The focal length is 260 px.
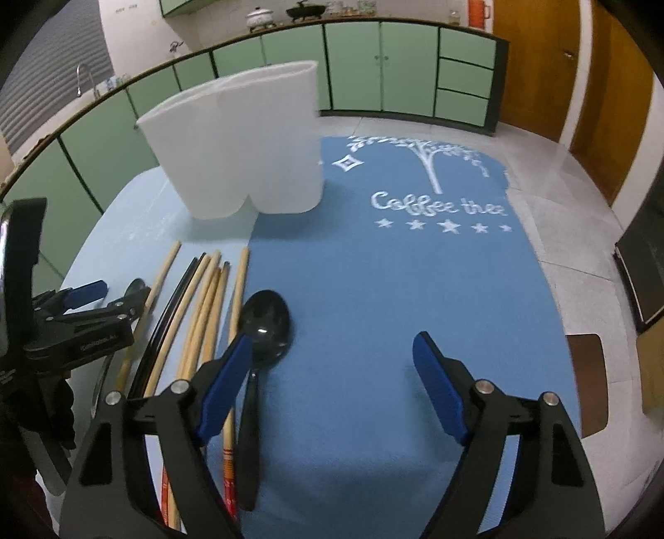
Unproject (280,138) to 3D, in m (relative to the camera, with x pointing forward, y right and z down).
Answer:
(0.158, -0.036, -0.093)

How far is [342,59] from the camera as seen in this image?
1257mm

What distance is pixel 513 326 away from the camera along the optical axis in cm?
14.0

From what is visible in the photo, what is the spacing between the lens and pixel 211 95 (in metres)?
0.126

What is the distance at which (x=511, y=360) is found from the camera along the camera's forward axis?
0.127m

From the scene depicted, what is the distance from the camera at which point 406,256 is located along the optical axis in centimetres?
18.2

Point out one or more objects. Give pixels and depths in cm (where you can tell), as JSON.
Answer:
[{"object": "brown stool", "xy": [589, 382]}, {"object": "chopsticks", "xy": [203, 307], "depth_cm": 16.5}, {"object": "black spoon", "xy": [266, 319], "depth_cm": 14.7}]

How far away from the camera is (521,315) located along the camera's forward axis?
14.3 cm

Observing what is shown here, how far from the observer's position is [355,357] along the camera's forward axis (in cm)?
14.3

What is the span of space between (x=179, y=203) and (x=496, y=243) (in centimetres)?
33.5

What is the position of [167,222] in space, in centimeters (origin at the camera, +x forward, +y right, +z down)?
(23.9, -18.5, -5.5)

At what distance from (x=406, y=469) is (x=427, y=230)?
0.173 m

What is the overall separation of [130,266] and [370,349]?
0.818 feet

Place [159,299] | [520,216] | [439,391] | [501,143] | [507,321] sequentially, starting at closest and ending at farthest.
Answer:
1. [439,391]
2. [507,321]
3. [159,299]
4. [520,216]
5. [501,143]

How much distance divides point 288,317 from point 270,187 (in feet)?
0.362

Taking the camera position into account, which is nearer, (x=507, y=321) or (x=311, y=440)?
(x=311, y=440)

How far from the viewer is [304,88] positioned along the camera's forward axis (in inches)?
5.26

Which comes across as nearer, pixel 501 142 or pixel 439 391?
pixel 439 391
